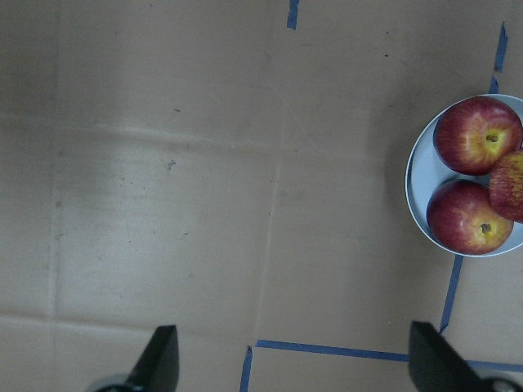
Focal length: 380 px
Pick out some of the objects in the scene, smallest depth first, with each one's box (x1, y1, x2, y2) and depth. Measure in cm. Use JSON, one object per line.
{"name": "red apple", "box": [434, 96, 523, 176], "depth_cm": 36.0}
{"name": "red apple", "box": [427, 180, 513, 255], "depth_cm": 37.7}
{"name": "blue tape strip", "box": [494, 22, 508, 72], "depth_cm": 41.8}
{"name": "white bowl", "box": [405, 94, 523, 257], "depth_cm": 42.3}
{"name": "blue tape strip", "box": [489, 75, 498, 94], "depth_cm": 42.5}
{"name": "blue tape strip", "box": [440, 255, 463, 334], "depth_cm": 45.6}
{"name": "blue tape strip", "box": [256, 340, 409, 362], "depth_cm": 46.8}
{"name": "blue tape strip", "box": [239, 346, 253, 392], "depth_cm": 47.1}
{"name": "blue tape strip", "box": [467, 360, 523, 372], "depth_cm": 47.9}

